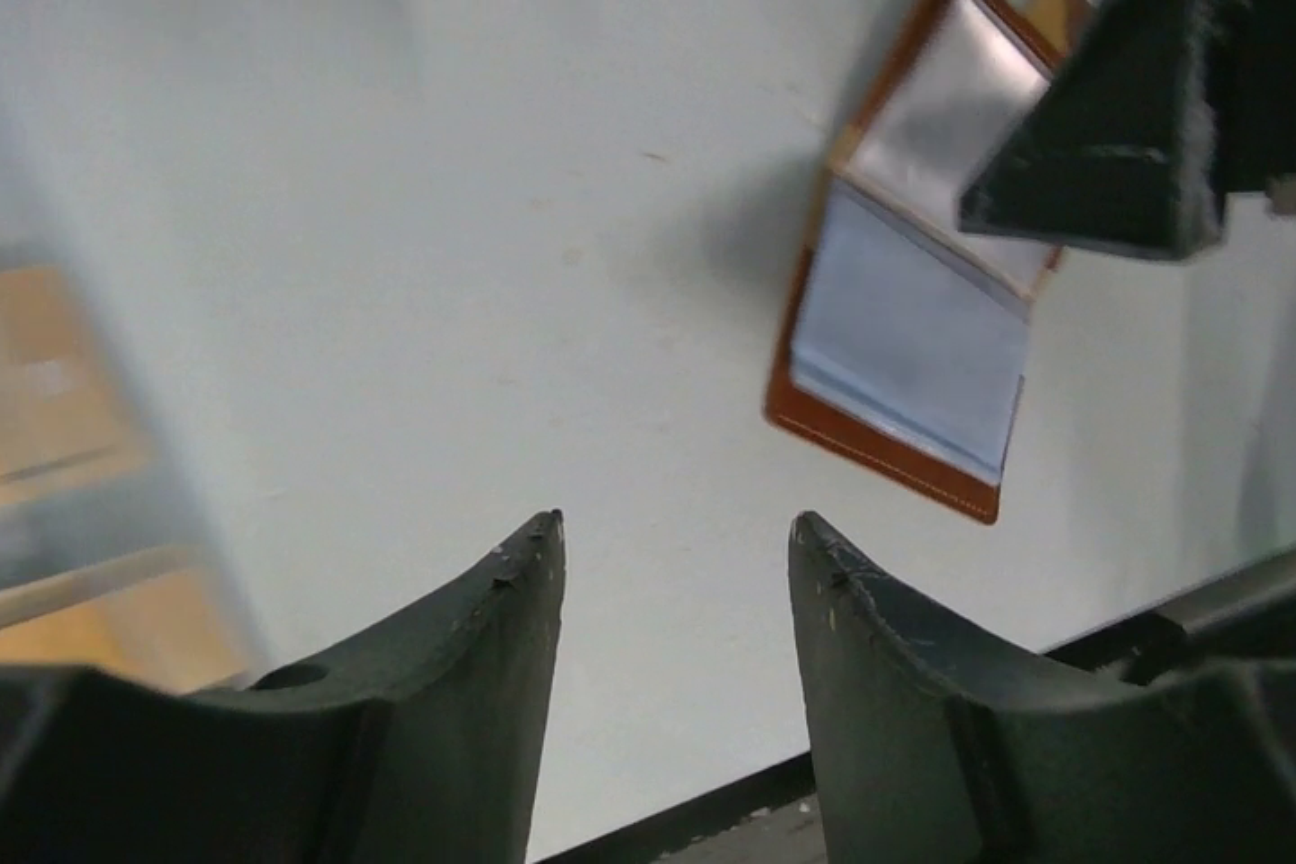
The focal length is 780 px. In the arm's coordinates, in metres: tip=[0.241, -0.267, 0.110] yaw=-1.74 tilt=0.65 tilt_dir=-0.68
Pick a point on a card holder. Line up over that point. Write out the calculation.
Card holder: at (897, 378)
Going straight down, the gripper lands at: (564, 399)
Gap right in the picture ≈ 0.099 m
Gap up in the picture ≈ 0.006 m
Picture right, in the arm's axes = (cos(yaw), sin(yaw)) = (cos(-1.74), sin(-1.74)) = (-0.168, -0.986)
Picture up, in the arm's axes = (-sin(yaw), cos(yaw)) = (0.986, -0.168)
Move = gap right × picture right + gap up × picture up = 0.099 × (-0.168, -0.986) + 0.006 × (0.986, -0.168) = (-0.011, -0.099) m
Target = tip + move = (0.241, -0.267) + (-0.011, -0.099) = (0.230, -0.366) m
Distance to move = √((-0.011)² + (-0.099)²) = 0.100 m
Lined up to begin with (within 0.02 m)? 0.100 ≥ 0.02, so no
